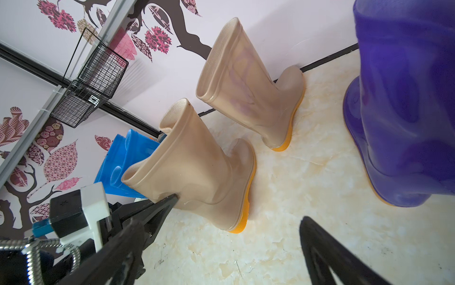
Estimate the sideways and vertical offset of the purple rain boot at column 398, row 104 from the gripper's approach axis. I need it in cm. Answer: right: 16.6 cm, up: 4.6 cm
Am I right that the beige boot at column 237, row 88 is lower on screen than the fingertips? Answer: no
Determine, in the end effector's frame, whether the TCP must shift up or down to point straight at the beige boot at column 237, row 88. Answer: up
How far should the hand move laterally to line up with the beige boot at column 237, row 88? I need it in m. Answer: right: 0.026 m
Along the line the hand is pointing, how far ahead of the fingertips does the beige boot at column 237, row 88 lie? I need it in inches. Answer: 8.6 in
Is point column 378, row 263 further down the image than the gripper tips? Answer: yes
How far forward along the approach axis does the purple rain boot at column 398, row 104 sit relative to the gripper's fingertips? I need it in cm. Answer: 8.6 cm
